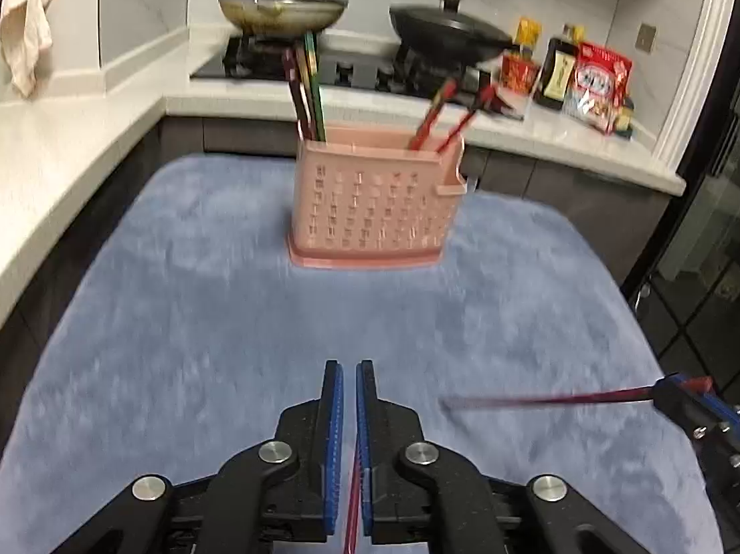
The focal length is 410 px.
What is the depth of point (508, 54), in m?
1.099
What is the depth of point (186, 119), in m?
0.733
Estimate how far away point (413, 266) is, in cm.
49.2
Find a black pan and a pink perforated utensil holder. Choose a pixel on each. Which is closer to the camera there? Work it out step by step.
Black pan: at (446, 37), depth ≈ 82.9 cm
Pink perforated utensil holder: at (375, 203), depth ≈ 42.0 cm
Compare the depths: 42.0 < 82.9
Closer: pink perforated utensil holder
